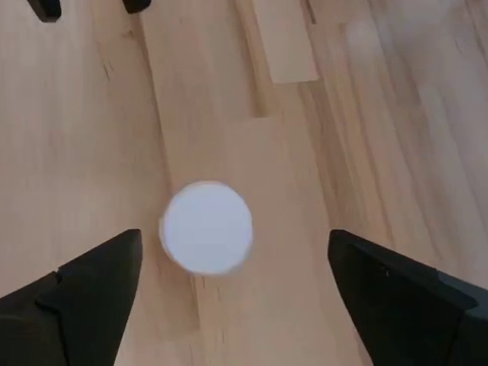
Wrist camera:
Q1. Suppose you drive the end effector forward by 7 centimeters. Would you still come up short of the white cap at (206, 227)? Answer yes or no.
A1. no

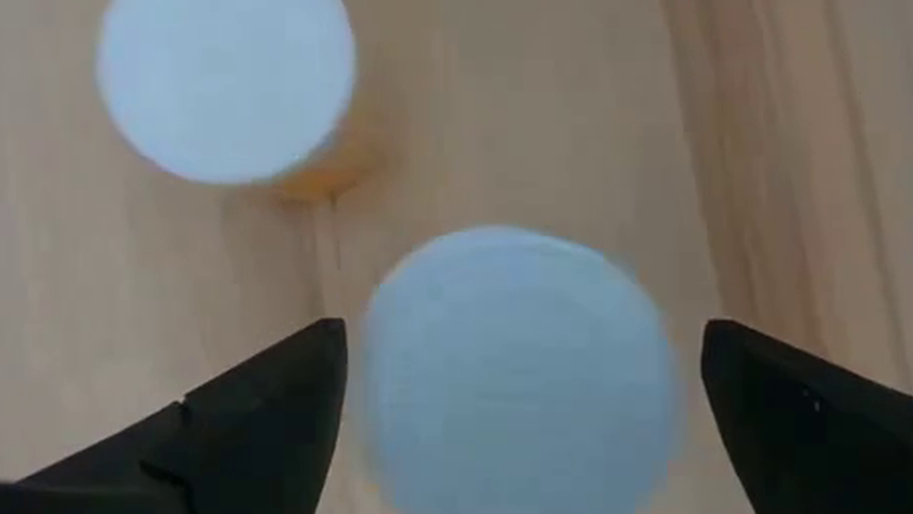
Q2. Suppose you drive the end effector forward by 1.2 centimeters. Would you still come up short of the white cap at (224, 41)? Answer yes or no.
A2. yes

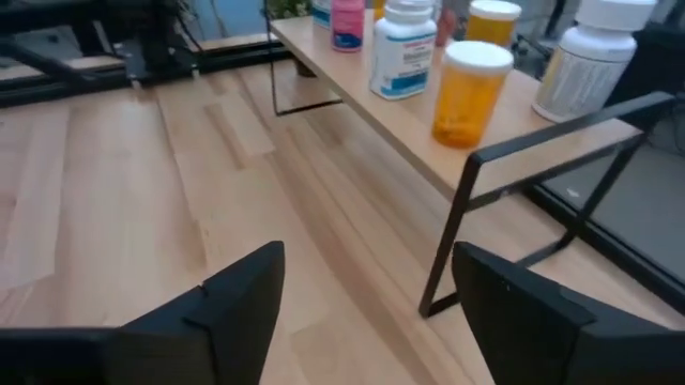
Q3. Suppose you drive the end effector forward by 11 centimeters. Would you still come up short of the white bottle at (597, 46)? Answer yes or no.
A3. yes

